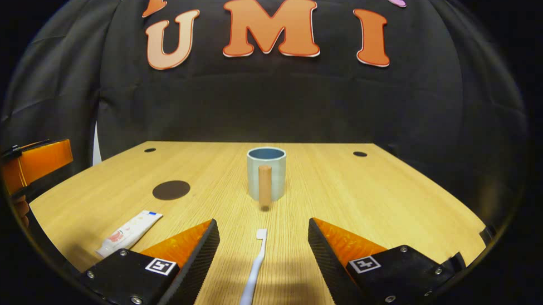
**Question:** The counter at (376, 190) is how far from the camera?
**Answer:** About 34.4 cm

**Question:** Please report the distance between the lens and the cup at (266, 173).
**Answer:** About 27.0 cm

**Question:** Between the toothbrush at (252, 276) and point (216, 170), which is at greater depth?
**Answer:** Point (216, 170)

